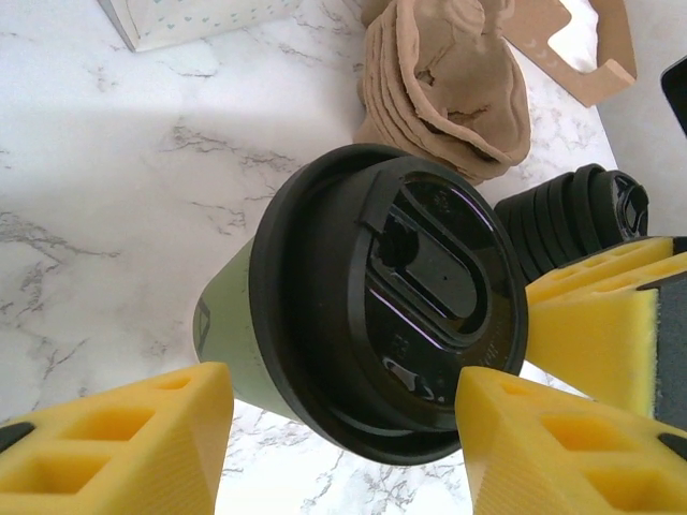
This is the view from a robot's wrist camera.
**Question:** Looking at this photo, what's the depth of the lid at (x=397, y=302), in centimetres? A rough figure will do. Don't use digits.
**Answer:** Ten centimetres.

**Question:** Using depth, how far is the spot at (x=58, y=158) from the lid at (x=397, y=302), in centimetres? A rough figure will do. Don't use digits.
**Answer:** Sixteen centimetres.

**Question:** Where along the depth axis is the spot at (x=516, y=101), counting from the camera, in centimetres? A rough figure will do. Don't use digits.
**Answer:** Twenty-six centimetres.

